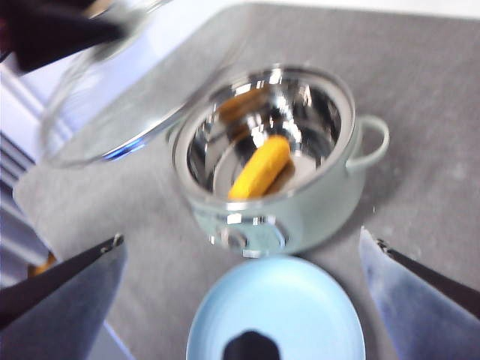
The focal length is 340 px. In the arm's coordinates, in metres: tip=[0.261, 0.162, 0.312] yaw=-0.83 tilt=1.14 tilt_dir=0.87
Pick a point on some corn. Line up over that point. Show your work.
Corn: pixel (260, 166)
Going straight down, the gripper lands: below the image
Error right in the image ≈ -0.035 m
Error up in the image ≈ 0.248 m
Image right, in the arm's axes = (cos(yaw), sin(yaw)) = (cos(-0.83), sin(-0.83)) = (0.675, -0.738)
Image up, in the arm's axes = (-sin(yaw), cos(yaw)) = (0.738, 0.675)
Move = error right * image right + error up * image up = -0.035 * (0.675, -0.738) + 0.248 * (0.738, 0.675) = (0.159, 0.193) m
Target = tip + move = (0.261, 0.162) + (0.159, 0.193) = (0.420, 0.355) m
Length of the move = sqrt(0.159^2 + 0.193^2) = 0.250 m
Lined up before the move (within 0.02 m)? 0.250 >= 0.02, so no
